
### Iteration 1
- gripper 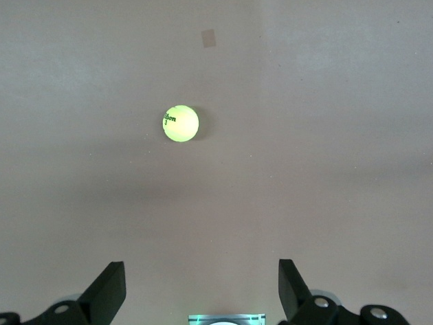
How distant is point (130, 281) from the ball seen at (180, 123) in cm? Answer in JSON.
{"estimate_cm": 42}

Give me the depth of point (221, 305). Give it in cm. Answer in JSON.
{"estimate_cm": 66}

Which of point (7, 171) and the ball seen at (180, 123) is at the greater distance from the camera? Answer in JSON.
{"estimate": "point (7, 171)"}

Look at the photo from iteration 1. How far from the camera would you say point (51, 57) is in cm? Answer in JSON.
{"estimate_cm": 52}


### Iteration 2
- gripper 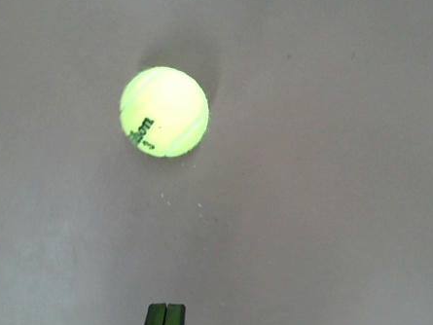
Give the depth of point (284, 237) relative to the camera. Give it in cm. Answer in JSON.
{"estimate_cm": 38}

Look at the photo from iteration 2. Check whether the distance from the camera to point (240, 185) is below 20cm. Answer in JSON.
{"estimate": false}

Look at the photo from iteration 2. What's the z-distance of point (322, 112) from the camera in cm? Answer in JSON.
{"estimate_cm": 35}

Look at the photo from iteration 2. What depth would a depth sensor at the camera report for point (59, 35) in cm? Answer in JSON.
{"estimate_cm": 29}

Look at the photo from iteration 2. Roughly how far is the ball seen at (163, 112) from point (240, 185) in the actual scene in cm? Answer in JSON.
{"estimate_cm": 12}

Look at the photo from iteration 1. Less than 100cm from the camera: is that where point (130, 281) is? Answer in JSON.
{"estimate": true}

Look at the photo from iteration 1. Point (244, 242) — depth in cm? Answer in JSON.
{"estimate_cm": 61}

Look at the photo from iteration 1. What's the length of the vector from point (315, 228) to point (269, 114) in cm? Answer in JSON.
{"estimate_cm": 28}

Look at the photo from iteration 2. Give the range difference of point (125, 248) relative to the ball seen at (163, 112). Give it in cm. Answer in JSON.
{"estimate_cm": 8}

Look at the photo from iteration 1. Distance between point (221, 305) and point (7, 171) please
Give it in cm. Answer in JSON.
{"estimate_cm": 58}

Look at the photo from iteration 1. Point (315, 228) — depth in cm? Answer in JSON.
{"estimate_cm": 59}

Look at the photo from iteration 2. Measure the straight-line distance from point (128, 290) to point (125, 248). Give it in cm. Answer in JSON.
{"estimate_cm": 5}

